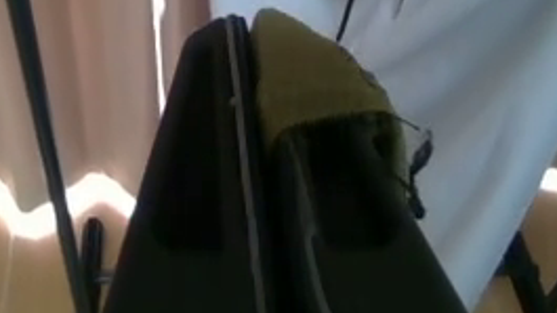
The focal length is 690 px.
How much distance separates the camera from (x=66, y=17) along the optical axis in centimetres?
98.5

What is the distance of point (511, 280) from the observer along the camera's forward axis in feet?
4.198

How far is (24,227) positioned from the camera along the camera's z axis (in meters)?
1.236

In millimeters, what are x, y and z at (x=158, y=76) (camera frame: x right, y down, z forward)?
(-183, -123, 1025)

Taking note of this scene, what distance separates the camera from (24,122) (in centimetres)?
108.4

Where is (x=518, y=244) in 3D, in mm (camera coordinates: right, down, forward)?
(418, 150, 1294)

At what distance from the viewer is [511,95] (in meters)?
0.547

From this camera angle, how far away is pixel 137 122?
1.109 metres

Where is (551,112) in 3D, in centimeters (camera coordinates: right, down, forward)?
(20.3, -3.6, 54.0)

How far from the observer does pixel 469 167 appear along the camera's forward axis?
617 millimetres

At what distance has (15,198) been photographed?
1.212m

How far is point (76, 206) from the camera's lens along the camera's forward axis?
4.136 ft
